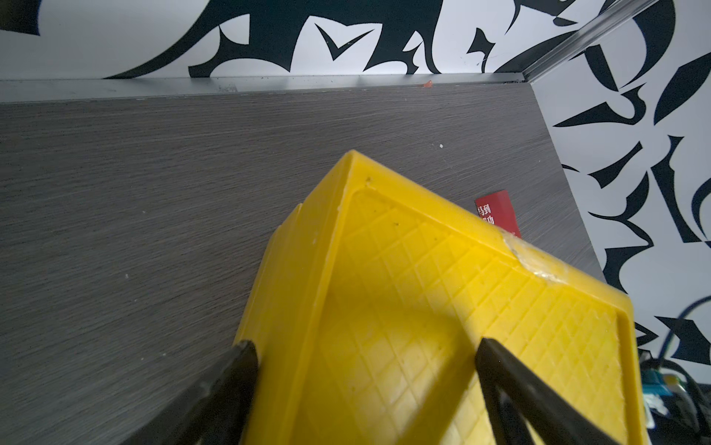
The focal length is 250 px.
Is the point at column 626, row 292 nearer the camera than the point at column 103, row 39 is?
No
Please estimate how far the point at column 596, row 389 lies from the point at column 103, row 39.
Approx. 17.0 in
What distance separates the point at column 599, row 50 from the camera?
Approx. 22.7 in
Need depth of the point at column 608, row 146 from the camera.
Approx. 24.0 in
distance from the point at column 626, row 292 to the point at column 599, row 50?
Approx. 22.7 in
